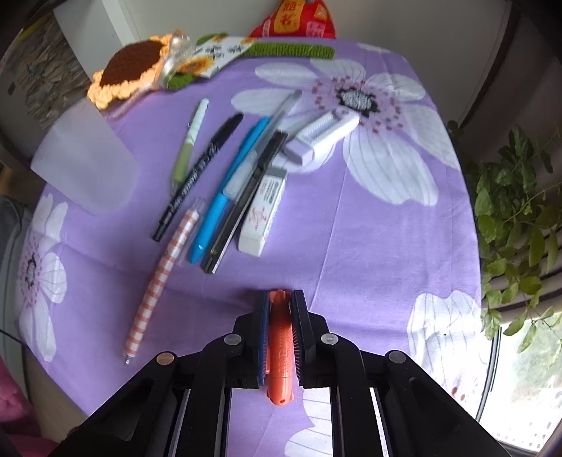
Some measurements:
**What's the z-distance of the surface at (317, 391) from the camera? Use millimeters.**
106 mm

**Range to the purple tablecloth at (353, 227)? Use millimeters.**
146 mm

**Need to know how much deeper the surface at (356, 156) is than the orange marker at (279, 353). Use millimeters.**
65 mm

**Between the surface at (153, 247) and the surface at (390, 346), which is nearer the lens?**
the surface at (390, 346)

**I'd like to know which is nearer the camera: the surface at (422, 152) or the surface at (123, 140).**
the surface at (422, 152)

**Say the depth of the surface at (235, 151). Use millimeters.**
181 mm

